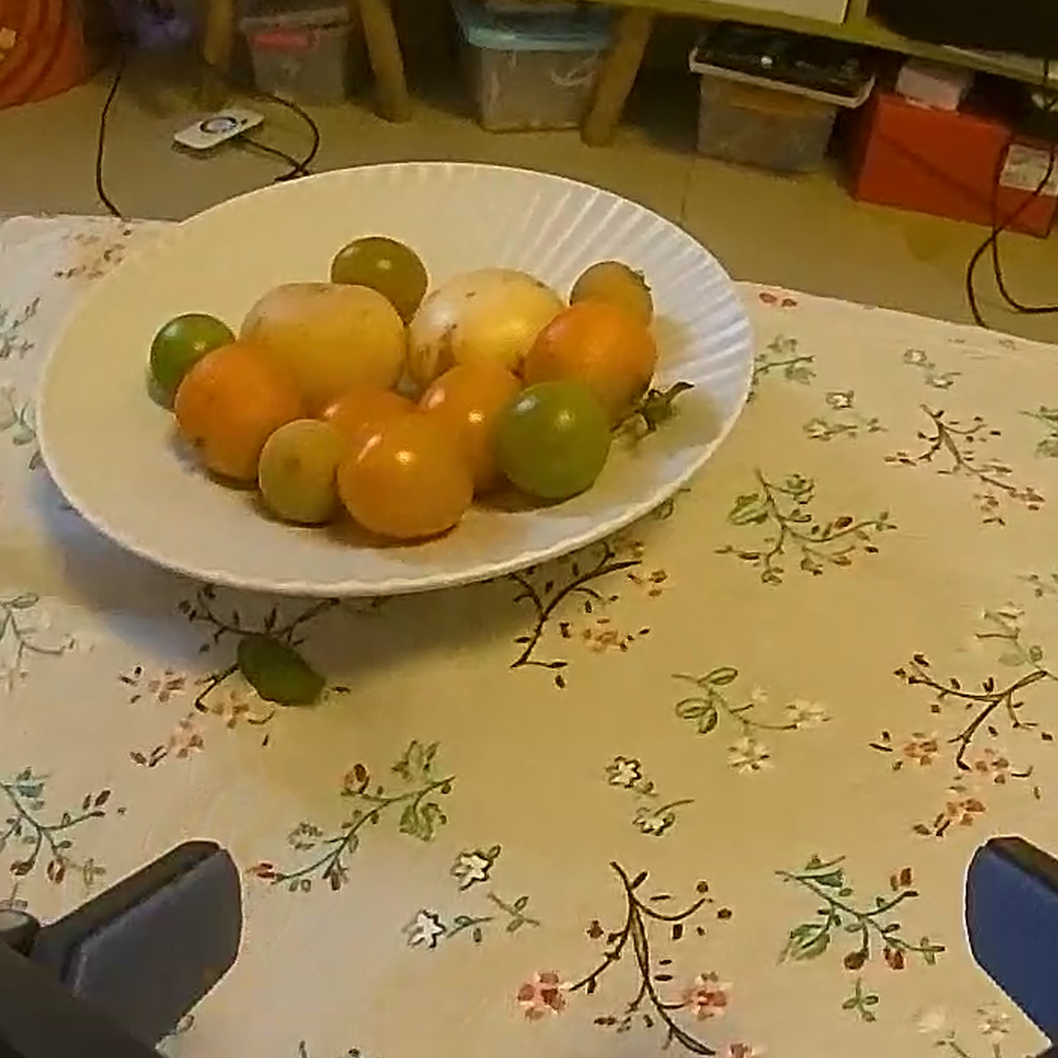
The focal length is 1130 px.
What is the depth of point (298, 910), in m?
0.242
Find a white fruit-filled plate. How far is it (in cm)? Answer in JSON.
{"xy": [113, 453], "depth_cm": 28.8}
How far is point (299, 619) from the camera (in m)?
0.294
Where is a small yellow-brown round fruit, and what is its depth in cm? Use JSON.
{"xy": [298, 459], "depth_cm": 27.4}
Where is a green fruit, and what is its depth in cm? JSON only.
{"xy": [550, 439], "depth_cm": 27.7}
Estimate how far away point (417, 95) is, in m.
1.164
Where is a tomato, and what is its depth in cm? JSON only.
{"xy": [406, 486], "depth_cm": 26.4}
